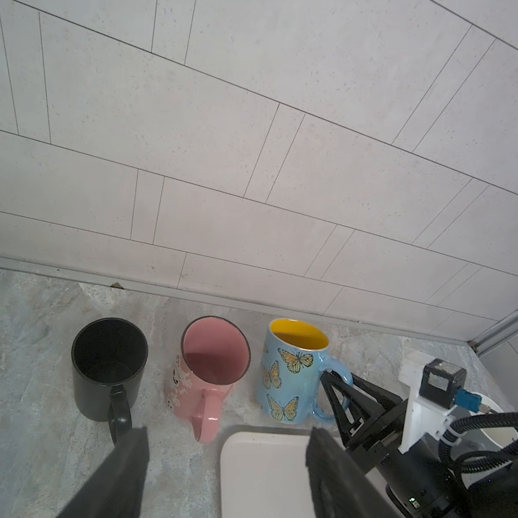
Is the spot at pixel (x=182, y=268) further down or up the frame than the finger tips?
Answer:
The spot at pixel (x=182, y=268) is further up in the frame.
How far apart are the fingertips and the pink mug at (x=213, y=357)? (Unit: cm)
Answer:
I estimate 30.7 cm.
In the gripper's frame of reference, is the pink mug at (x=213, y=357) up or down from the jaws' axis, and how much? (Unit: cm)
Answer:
The gripper should go 18.3 cm down.
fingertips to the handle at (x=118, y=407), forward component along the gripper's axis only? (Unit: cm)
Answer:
15.5 cm forward.
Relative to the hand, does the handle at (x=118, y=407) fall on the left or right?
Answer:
I'm going with left.
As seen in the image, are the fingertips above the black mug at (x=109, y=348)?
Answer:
No.
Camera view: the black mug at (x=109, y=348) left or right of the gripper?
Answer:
Left.
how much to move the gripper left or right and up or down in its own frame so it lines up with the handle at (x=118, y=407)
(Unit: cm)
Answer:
Move 11.1 cm left and 16.5 cm down.
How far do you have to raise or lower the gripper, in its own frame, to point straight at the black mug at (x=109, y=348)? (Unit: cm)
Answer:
It's 15.7 cm down.
